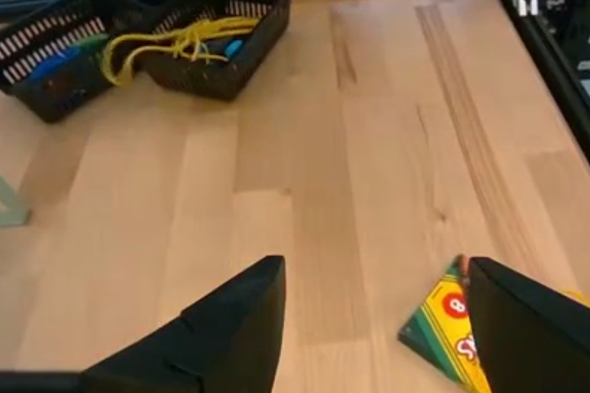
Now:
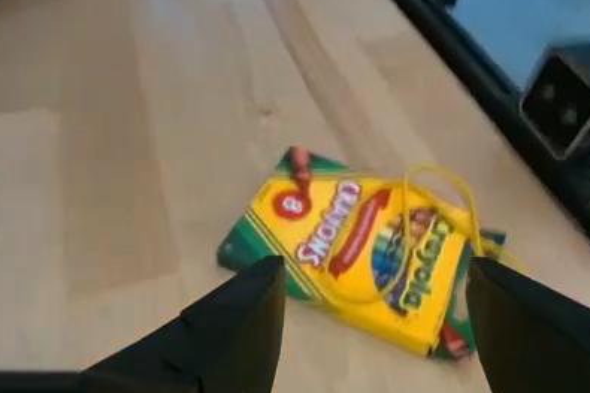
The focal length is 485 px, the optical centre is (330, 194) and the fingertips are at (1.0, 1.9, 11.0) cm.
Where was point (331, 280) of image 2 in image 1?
[480, 373]
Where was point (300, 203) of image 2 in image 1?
[463, 306]
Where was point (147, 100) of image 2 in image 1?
[353, 192]
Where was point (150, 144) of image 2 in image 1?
[354, 231]
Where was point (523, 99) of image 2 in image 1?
out of view
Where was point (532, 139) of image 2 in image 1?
out of view
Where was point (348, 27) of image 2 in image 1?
[517, 140]
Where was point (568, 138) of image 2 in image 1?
out of view
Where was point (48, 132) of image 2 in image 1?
[285, 210]
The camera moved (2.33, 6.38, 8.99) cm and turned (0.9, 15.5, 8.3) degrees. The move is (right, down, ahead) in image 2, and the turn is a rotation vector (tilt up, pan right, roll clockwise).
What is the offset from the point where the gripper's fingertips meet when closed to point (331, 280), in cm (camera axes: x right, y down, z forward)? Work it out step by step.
In image 1: (480, 373)
Lens distortion: small
Corrected for the turn = (480, 373) rotated by (-0.9, -15.5, -8.3) degrees = (368, 359)
Parallax in y = 359 - 280 = 79 px
Pixels from centre = 359 - 194 = 165 px
Depth = (focal length * move down - pixels from centre * move ahead) / parallax = (485 * 6.38 - 165 * 8.99) / 79 = (3094.3 - 1483.35) / 79 = 1610.95 / 79 = 20.4 cm
Right of the camera = (x - centre x) * depth / focal length = (331 - 330) * 20.4 / 485 = 0.0 cm
Down from the camera = (y - centre y) * depth / focal length = (280 - 194) * 20.4 / 485 = 3.6 cm
Offset = (right, down, depth) - fingertips = (0.0, 3.6, 20.4) - (1.0, 1.9, 11.0) = (-1.0, 1.7, 9.4) cm
Is that point where the fingertips would close? no
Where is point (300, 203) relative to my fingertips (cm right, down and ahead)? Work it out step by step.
In image 1: (463, 306)
Lens distortion: small
Corrected for the turn = (463, 306) rotated by (-0.9, -15.5, -8.3) degrees = (344, 299)
Parallax in y = 299 - 203 = 96 px
Pixels from centre = 299 - 194 = 105 px
Depth = (focal length * move down - pixels from centre * move ahead) / parallax = (485 * 6.38 - 105 * 8.99) / 96 = (3094.3 - 943.95) / 96 = 2150.35 / 96 = 22.4 cm
Right of the camera = (x - centre x) * depth / focal length = (300 - 330) * 22.4 / 485 = -1.4 cm
Down from the camera = (y - centre y) * depth / focal length = (203 - 194) * 22.4 / 485 = 0.4 cm
Offset = (right, down, depth) - fingertips = (-1.4, 0.4, 22.4) - (1.0, 1.9, 11.0) = (-2.4, -1.5, 11.4) cm
Is that point where the fingertips would close? no
